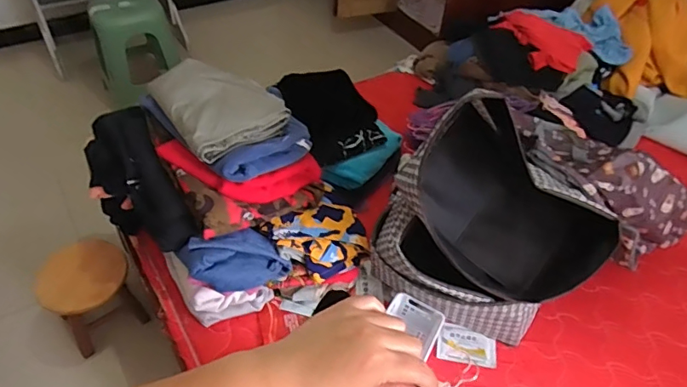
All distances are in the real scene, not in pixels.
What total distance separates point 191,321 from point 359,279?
42.2cm

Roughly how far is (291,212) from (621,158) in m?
0.75

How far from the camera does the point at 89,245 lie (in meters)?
1.48

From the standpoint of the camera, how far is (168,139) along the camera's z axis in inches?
47.71

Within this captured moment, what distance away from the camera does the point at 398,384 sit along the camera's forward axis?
1.257ft

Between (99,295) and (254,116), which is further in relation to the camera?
(99,295)

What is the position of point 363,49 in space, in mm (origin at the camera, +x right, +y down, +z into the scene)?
(108, -793, 2805)

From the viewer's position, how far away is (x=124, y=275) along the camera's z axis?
57.51 inches

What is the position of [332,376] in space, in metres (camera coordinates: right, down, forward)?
(-0.008, 0.133, 0.363)

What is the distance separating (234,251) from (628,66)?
1.51 meters

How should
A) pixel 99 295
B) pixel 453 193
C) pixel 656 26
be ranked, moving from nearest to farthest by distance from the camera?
pixel 453 193, pixel 99 295, pixel 656 26

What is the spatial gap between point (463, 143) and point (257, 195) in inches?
19.05

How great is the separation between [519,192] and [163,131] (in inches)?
33.39

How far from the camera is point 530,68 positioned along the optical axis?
1.66 metres

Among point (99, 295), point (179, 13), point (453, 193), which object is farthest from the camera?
point (179, 13)

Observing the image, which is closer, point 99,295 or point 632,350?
point 632,350

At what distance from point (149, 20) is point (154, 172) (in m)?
1.12

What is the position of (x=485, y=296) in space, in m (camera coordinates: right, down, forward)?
(0.301, 0.219, 1.062)

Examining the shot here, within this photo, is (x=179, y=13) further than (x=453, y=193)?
Yes

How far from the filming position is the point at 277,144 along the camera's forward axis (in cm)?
118.0

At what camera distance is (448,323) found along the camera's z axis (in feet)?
3.90

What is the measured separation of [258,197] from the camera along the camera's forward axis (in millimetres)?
1169

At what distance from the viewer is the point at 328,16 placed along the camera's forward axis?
281.5 centimetres
